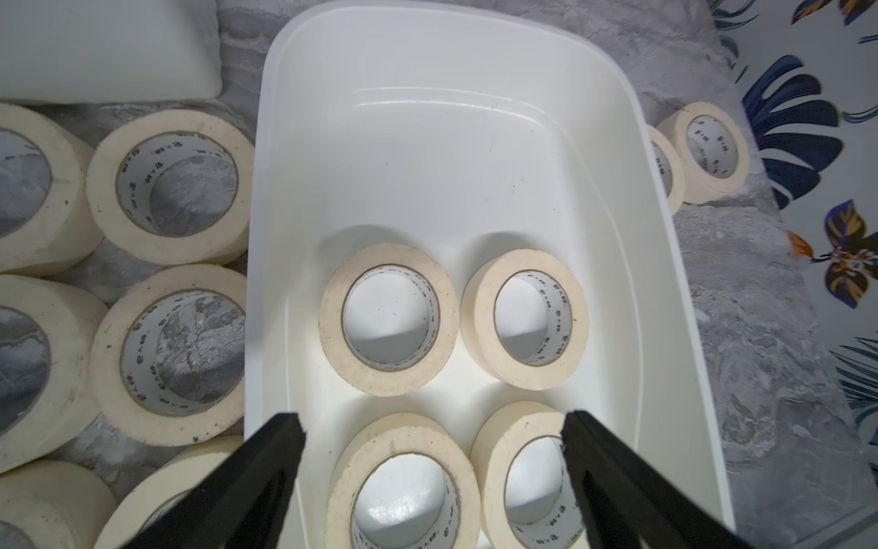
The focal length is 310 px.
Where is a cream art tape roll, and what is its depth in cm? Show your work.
Location: (166, 138)
Endpoints: (163, 264), (174, 110)
Size in the image = sqrt((174 - 163)^2 + (264 - 110)^2) = 154 px
Physical size ≈ 11.6 cm
Distance from the camera = focal length * physical size / size in the image = 310 * 11.6 / 154 = 23.4 cm
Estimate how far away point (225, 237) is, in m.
0.233
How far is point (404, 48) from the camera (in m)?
0.279
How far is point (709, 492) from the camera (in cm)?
23.0
